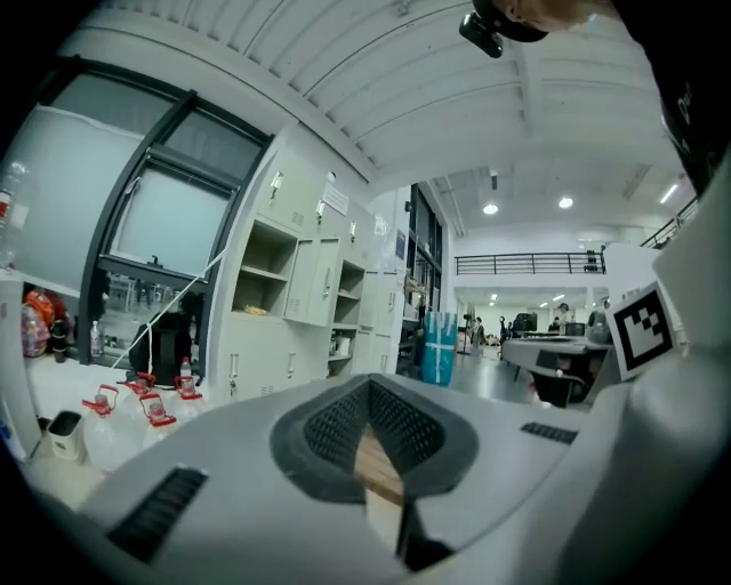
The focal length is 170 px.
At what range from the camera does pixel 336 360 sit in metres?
1.315

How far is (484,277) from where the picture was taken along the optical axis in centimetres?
574.4

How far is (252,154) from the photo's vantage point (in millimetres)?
1208

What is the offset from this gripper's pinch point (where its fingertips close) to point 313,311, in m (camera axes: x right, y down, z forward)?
(-0.244, 0.039, 0.640)

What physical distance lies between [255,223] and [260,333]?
505mm

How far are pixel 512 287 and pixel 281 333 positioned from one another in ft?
23.088

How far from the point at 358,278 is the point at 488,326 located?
6.160 metres

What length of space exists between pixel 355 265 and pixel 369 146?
5.263ft

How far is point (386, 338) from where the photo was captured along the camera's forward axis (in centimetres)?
116.4

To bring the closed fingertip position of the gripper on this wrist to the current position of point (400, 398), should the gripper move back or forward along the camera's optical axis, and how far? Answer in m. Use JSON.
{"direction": "back", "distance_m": 0.031}

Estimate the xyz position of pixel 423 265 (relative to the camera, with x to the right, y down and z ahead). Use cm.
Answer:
(159.3, -70.4, 467.0)

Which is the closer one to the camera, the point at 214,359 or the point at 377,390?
the point at 377,390

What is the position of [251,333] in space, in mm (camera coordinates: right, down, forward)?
(-500, 186, 662)

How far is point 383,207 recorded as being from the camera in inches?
93.08

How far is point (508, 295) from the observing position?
508.5 cm

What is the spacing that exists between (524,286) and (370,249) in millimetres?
6466

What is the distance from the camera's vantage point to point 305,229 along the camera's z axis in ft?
2.893

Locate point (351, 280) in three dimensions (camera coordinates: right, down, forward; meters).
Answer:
(-0.124, -0.084, 1.406)

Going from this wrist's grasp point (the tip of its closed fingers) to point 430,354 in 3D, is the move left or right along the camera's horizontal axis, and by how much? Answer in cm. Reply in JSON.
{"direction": "right", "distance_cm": 77.4}

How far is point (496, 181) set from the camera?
372.8 cm

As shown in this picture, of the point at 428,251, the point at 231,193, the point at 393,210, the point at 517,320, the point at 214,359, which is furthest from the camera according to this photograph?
the point at 428,251

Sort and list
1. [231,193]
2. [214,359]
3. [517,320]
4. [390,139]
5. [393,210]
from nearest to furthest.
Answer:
[214,359], [231,193], [390,139], [393,210], [517,320]

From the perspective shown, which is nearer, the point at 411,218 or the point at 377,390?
the point at 377,390

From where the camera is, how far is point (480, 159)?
1275 millimetres

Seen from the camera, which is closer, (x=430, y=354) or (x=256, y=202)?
(x=256, y=202)

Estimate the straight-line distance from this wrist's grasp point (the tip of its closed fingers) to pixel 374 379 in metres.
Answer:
0.012

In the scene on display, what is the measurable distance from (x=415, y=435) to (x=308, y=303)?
75.7cm
